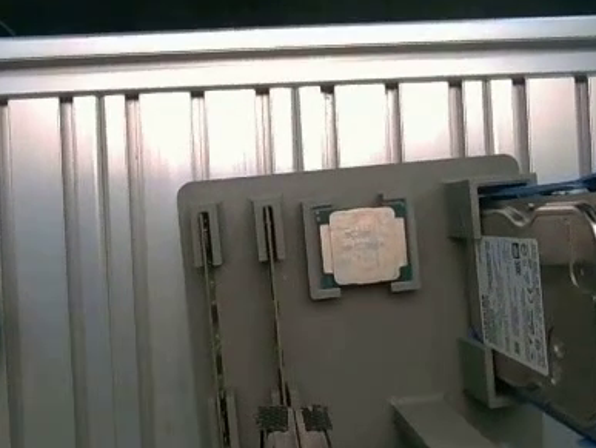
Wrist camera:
Which is nearer to the camera, would you say: the surface at (30, 277) or the surface at (513, 227)?

The surface at (513, 227)

Determine the distance from the surface at (513, 227) to the ram @ (276, 307).

13.9cm

How far does the ram @ (276, 307) lie from the point of view of this shot?

35.7cm

How far does the surface at (191, 327) lie from the point of view of this shot?

36.2cm

Please tell me the depth of the surface at (293, 136) as seen from the camera.

37.6cm

Checking: how far is the surface at (127, 325) from my camera right now?

36.3cm

camera to the surface at (318, 268) distance pls

35.6cm

what is distance of the surface at (425, 174) to the camera

37.4cm

